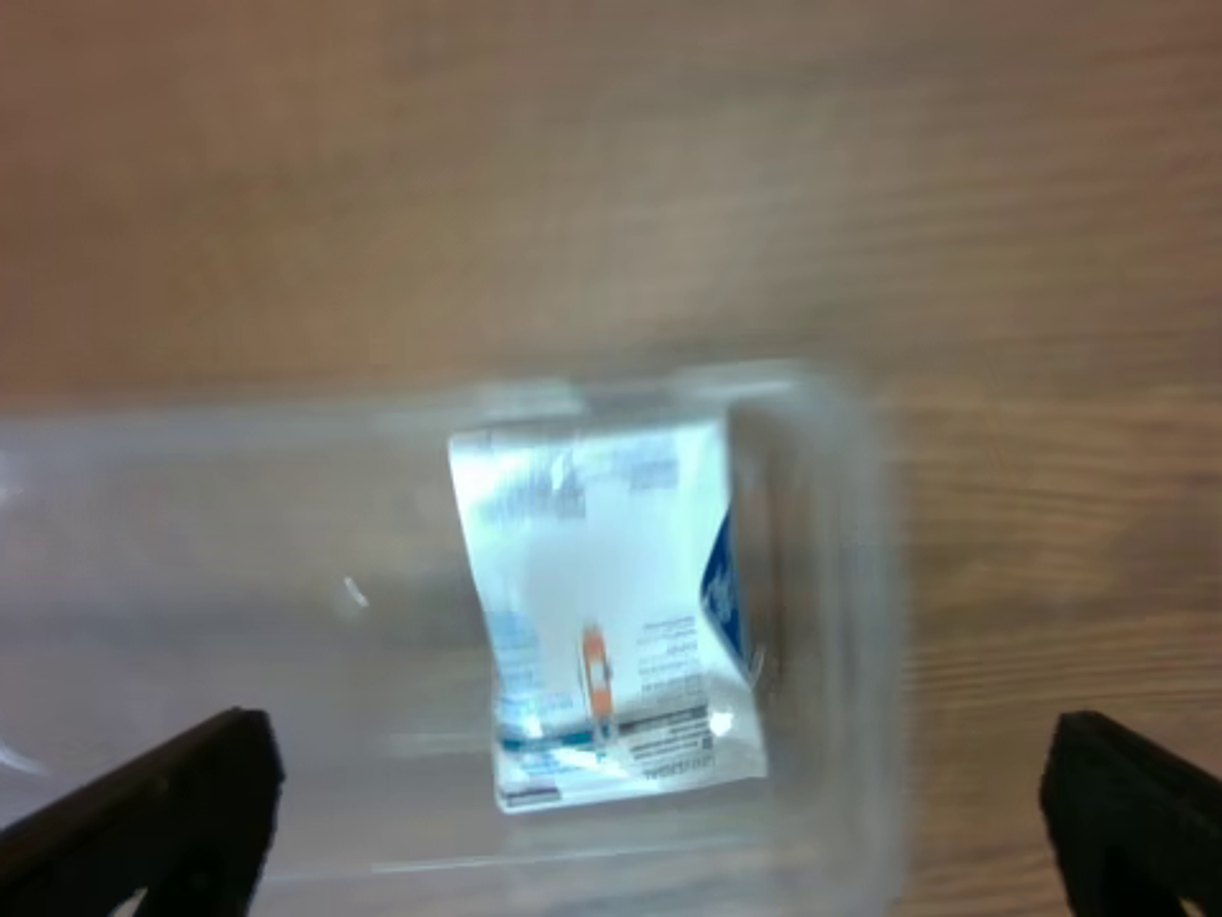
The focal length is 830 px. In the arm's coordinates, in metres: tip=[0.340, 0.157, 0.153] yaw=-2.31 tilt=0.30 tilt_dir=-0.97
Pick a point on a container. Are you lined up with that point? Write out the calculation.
Container: at (128, 571)
Going straight down, the gripper lands at: (619, 522)
Gap right in the picture ≈ -0.155 m
Gap up in the picture ≈ -0.025 m
Picture right, in the arm's axes = (cos(yaw), sin(yaw)) = (cos(-2.31), sin(-2.31)) = (-0.674, -0.739)
Picture up, in the arm's axes = (-sin(yaw), cos(yaw)) = (0.739, -0.674)
Move = gap right * picture right + gap up * picture up = -0.155 * (-0.674, -0.739) + (-0.025) * (0.739, -0.674) = (0.086, 0.131) m
New position = tip + move = (0.340, 0.157) + (0.086, 0.131) = (0.426, 0.288) m
Length of the move = sqrt(0.086^2 + 0.131^2) = 0.157 m
Lined up (within 0.02 m)? 0.157 >= 0.02, so no
